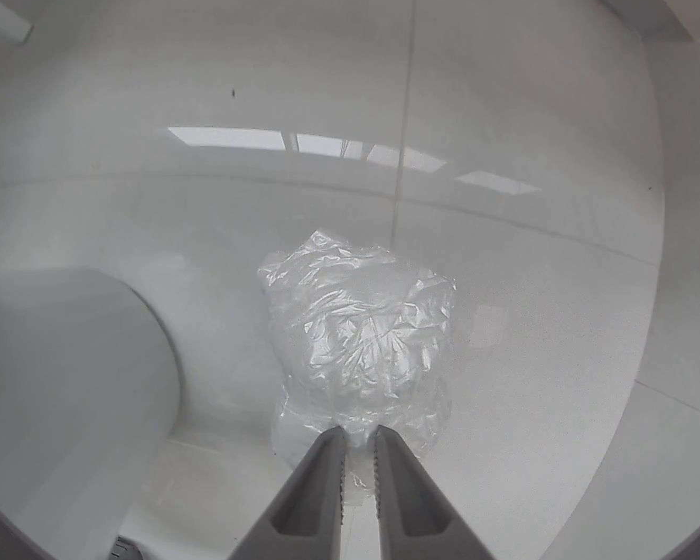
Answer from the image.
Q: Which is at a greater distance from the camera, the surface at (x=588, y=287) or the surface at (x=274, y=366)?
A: surface at (x=588, y=287)
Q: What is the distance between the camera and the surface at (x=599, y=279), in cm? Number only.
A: 27.1
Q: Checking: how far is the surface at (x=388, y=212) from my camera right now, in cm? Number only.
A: 22.1
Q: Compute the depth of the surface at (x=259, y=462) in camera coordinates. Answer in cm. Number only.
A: 23.1
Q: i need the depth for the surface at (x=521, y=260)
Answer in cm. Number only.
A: 24.6
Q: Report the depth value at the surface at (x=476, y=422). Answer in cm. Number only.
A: 26.3
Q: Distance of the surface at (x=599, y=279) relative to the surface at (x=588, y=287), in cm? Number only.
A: 2.7
